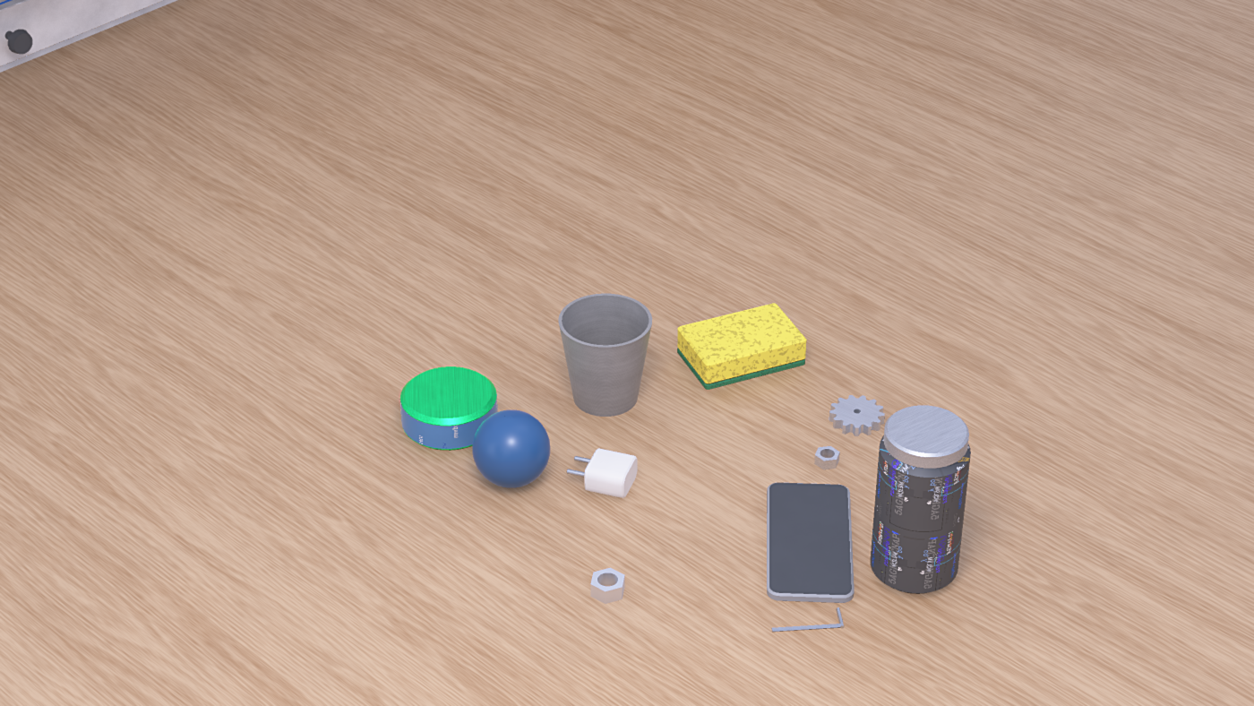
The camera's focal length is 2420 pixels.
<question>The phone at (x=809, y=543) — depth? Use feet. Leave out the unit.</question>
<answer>6.6</answer>
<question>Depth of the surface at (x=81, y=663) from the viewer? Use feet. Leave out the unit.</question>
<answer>6.2</answer>
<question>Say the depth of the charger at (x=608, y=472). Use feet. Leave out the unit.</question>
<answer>6.7</answer>
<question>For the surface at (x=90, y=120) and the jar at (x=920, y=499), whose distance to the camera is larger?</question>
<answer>surface at (x=90, y=120)</answer>
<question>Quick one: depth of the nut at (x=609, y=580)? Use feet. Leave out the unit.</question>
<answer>6.5</answer>
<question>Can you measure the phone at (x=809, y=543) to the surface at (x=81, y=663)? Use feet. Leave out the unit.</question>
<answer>2.0</answer>
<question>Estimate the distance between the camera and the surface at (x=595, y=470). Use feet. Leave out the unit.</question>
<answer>6.7</answer>
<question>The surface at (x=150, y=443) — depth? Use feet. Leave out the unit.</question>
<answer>7.0</answer>
